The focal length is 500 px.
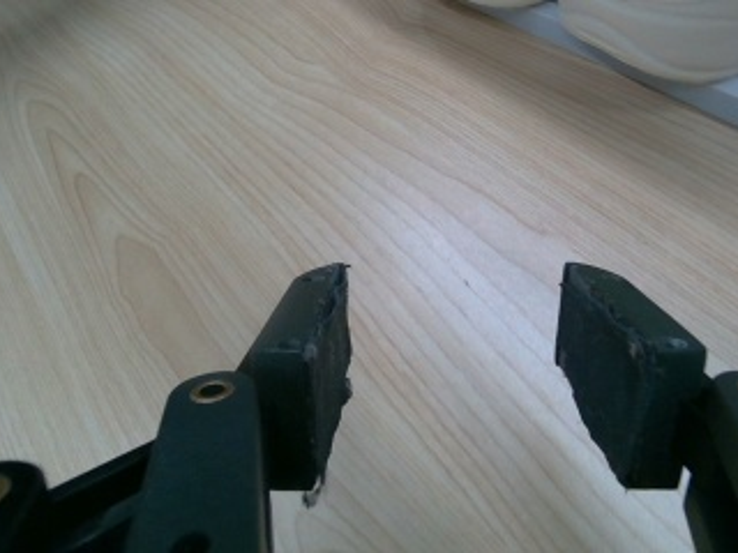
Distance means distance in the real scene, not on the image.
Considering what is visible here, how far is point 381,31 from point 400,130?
0.232ft

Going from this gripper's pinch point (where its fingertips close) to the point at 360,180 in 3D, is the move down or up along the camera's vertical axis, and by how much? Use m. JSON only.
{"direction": "up", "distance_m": 0.048}

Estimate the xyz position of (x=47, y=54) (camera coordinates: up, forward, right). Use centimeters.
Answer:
(14.6, 34.5, -20.9)

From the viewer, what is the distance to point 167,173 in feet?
0.85

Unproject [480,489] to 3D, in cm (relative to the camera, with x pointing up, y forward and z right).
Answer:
(-6.6, 15.1, 3.5)

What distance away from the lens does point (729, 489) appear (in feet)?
0.19

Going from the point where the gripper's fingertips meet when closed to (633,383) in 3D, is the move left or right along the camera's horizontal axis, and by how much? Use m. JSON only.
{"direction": "right", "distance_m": 0.020}

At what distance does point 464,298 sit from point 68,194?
0.22 meters

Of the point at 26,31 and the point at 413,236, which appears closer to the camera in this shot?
the point at 413,236

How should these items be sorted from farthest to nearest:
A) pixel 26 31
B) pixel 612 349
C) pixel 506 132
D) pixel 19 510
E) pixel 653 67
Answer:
pixel 26 31, pixel 506 132, pixel 653 67, pixel 612 349, pixel 19 510

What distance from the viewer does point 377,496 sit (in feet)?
0.53

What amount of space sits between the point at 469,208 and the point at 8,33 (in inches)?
14.53

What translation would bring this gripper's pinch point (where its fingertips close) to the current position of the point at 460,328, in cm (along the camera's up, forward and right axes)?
(-1.2, 6.5, 1.4)

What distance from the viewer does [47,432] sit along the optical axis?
8.34 inches

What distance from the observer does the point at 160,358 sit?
210mm

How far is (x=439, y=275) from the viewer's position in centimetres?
18.8

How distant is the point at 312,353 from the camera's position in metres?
0.07

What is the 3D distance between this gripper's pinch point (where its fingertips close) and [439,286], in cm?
7.5

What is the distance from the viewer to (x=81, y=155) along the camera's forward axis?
286 mm

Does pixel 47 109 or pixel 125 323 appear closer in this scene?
pixel 125 323

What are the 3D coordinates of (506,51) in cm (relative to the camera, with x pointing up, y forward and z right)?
(10.5, 22.8, 6.4)

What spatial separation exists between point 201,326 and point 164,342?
0.056ft

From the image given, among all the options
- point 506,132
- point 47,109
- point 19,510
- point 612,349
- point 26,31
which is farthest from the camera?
point 26,31

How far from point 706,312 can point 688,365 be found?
0.354ft

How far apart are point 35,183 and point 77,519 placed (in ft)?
0.91

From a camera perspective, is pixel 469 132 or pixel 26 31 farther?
pixel 26 31

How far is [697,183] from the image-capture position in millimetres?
172
